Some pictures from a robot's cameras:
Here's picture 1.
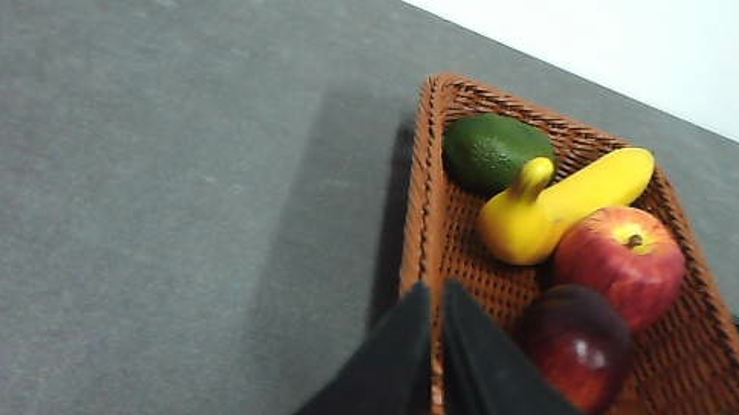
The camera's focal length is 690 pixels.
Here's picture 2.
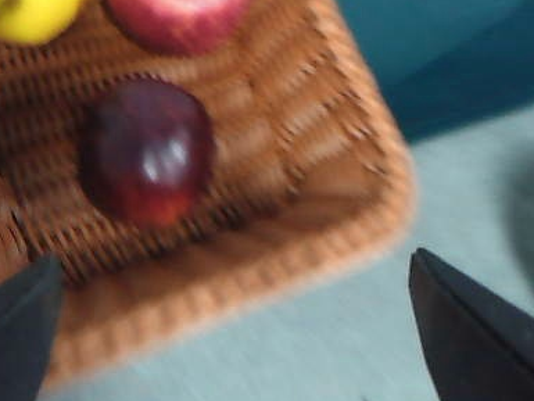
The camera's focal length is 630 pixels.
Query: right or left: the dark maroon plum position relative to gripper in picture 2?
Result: left
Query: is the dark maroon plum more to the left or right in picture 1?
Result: right
